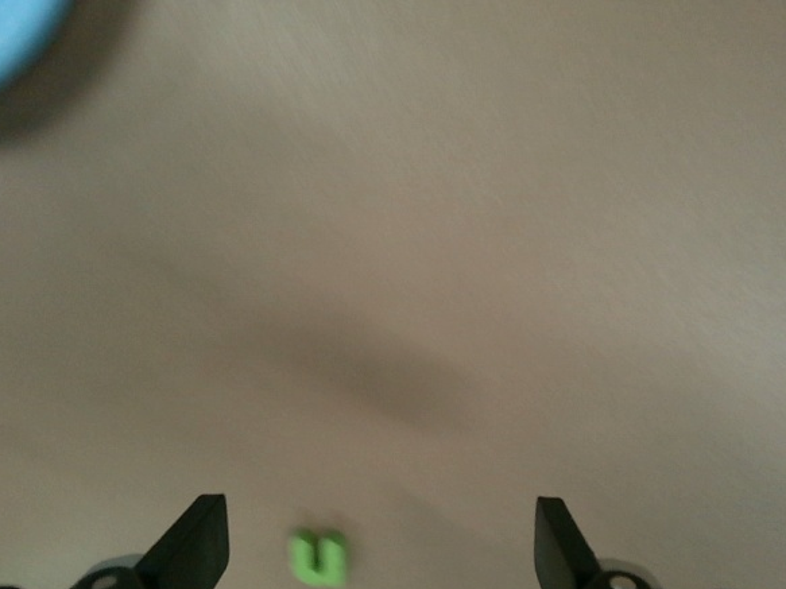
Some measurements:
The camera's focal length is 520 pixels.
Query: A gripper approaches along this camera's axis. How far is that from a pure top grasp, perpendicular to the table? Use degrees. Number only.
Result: 12
